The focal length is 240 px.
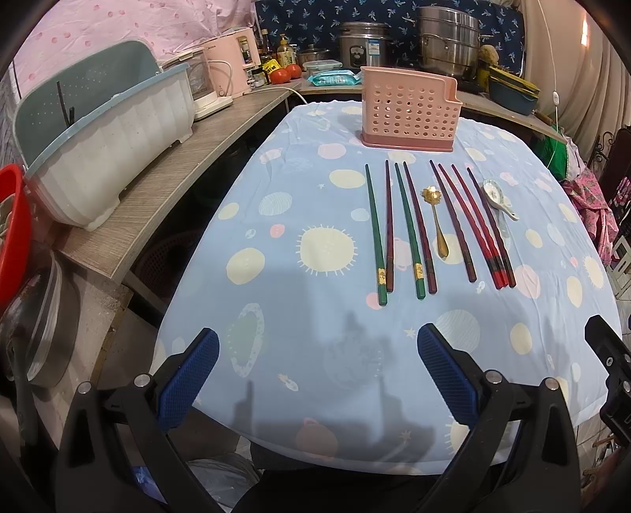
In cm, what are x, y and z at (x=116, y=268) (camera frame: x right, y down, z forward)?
(-24.4, 1.4, 22.2)

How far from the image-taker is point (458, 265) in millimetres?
237

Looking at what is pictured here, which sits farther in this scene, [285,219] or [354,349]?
[285,219]

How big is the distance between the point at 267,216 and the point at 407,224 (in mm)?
177

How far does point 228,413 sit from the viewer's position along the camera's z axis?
0.169m

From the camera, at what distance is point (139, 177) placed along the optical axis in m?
0.367

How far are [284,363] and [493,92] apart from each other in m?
1.116

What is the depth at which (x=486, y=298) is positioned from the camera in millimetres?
207

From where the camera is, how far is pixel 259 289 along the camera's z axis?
244mm

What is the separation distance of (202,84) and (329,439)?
0.869 meters

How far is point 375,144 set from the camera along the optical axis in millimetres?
396

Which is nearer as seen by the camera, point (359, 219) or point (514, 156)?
point (359, 219)

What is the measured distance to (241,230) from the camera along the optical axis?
299 mm

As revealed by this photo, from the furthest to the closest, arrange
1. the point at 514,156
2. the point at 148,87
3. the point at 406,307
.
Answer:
1. the point at 514,156
2. the point at 148,87
3. the point at 406,307

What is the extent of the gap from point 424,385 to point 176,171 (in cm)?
45.1

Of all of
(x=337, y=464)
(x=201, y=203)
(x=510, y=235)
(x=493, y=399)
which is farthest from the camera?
(x=201, y=203)

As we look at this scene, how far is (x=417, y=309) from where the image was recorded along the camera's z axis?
213 mm

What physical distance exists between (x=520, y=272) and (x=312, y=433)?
0.286 metres

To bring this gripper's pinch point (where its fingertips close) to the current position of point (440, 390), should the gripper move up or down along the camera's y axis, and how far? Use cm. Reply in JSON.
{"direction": "down", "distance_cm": 2.1}

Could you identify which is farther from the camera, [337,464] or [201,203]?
[201,203]

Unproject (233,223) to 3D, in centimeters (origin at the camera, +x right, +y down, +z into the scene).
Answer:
(-11.1, -4.4, 31.0)

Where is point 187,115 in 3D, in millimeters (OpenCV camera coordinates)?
(-275, -302, 402)

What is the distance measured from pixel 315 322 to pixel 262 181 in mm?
243

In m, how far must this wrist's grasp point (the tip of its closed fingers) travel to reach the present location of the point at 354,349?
0.088

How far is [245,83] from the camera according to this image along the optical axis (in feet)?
2.096

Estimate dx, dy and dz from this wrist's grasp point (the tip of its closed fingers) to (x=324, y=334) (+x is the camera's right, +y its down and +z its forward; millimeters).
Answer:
(8, 35, 79)

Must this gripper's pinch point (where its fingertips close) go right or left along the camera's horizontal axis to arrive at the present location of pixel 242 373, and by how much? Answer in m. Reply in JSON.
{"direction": "left", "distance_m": 0.065}
